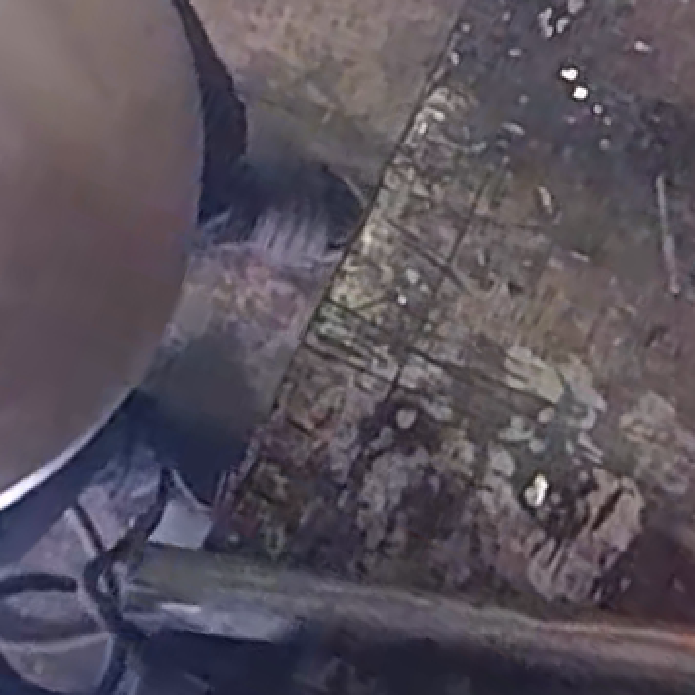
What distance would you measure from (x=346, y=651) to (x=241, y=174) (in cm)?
81.1

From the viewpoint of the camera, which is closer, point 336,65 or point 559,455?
point 559,455

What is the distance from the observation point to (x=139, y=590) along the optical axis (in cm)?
37.0

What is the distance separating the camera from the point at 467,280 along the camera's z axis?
402mm

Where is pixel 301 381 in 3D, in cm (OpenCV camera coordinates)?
(-1.4, 1.1, 39.8)

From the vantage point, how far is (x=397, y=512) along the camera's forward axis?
1.289ft

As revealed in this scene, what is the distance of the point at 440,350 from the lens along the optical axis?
0.399 m

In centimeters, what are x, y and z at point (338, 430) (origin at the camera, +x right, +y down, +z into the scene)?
(-0.3, 2.6, 39.6)

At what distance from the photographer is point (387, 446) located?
396 millimetres

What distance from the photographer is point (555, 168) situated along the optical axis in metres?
0.405

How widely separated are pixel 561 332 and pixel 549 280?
18 millimetres

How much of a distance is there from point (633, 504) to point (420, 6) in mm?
1060

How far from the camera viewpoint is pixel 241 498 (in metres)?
0.396

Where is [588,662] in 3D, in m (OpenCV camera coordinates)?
(0.070, 0.091, 0.367)

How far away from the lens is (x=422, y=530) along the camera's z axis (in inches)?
15.46

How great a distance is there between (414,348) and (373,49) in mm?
1002

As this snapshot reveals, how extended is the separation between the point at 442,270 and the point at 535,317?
0.111ft

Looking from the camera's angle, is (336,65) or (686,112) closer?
(686,112)

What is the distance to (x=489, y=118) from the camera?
40.6cm

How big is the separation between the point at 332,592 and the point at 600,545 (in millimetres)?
86
